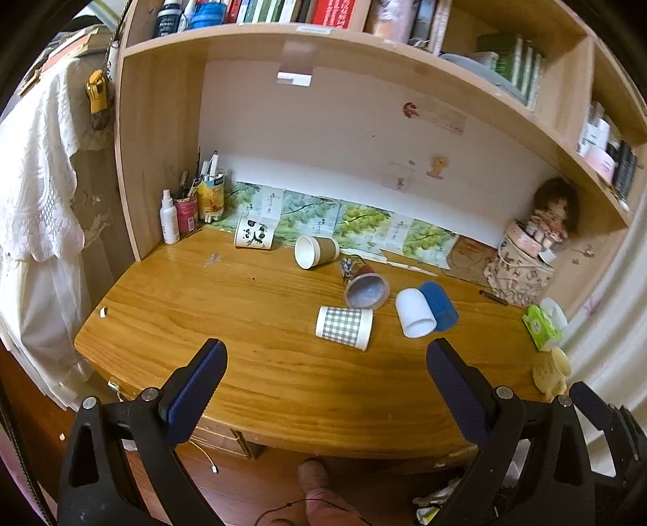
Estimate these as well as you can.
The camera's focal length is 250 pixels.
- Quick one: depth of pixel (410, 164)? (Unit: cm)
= 55.9
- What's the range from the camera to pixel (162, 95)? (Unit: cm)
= 33.7
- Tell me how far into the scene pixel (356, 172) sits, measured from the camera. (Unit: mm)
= 591
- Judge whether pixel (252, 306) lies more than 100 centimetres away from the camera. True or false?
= False.
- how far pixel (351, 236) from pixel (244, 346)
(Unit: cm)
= 44.5
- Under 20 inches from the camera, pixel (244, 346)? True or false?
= True.
